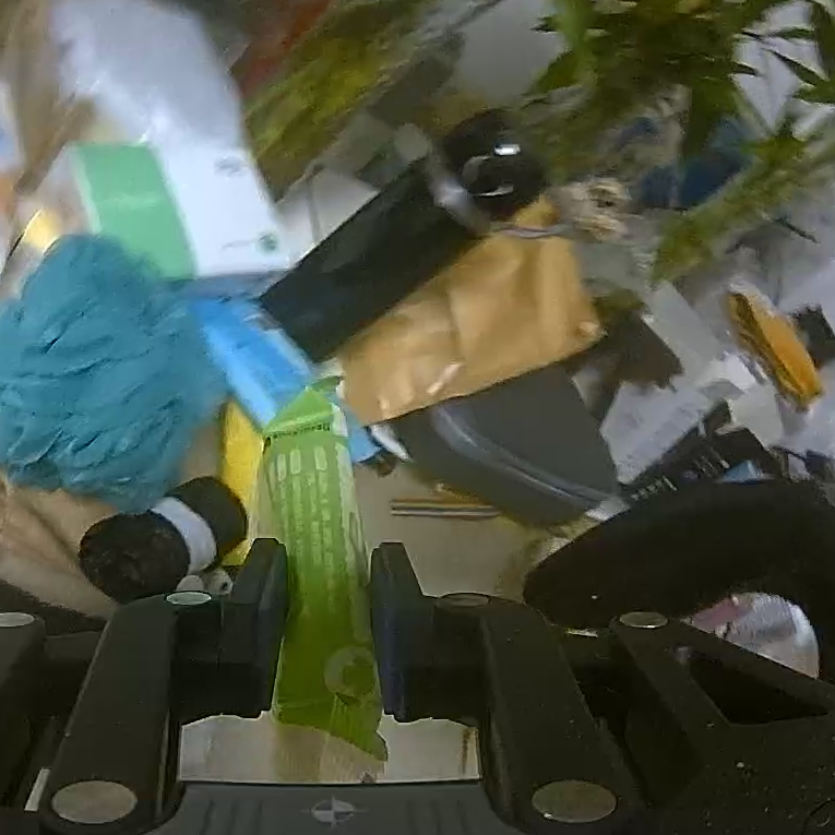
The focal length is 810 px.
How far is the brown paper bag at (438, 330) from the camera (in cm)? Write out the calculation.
Actual span ≈ 18.3 cm
Opposite edges: (342, 367), (580, 278)
Apparent span = √((580 − 342)² + (367 − 278)²) = 254 px
Distance = focal length × actual span ÷ apparent span = 810 × 18.3 ÷ 254 = 58.4 cm
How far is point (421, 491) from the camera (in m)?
0.614
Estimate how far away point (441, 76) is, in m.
0.855
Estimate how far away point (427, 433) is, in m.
0.571
